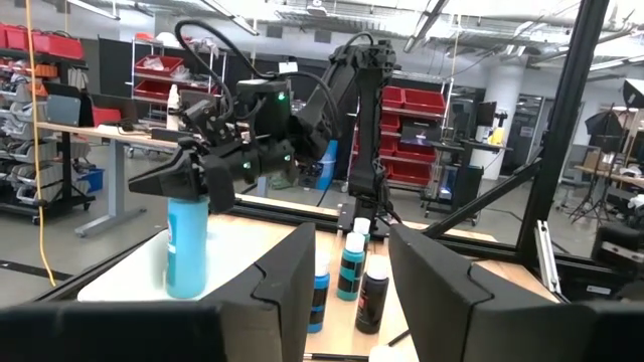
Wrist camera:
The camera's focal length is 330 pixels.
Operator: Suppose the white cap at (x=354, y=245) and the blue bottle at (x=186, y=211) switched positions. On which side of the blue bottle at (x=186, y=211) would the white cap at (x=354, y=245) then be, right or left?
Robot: left
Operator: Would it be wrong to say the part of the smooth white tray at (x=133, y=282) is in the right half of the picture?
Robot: yes
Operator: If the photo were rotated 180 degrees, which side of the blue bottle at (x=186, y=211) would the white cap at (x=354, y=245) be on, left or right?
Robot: left
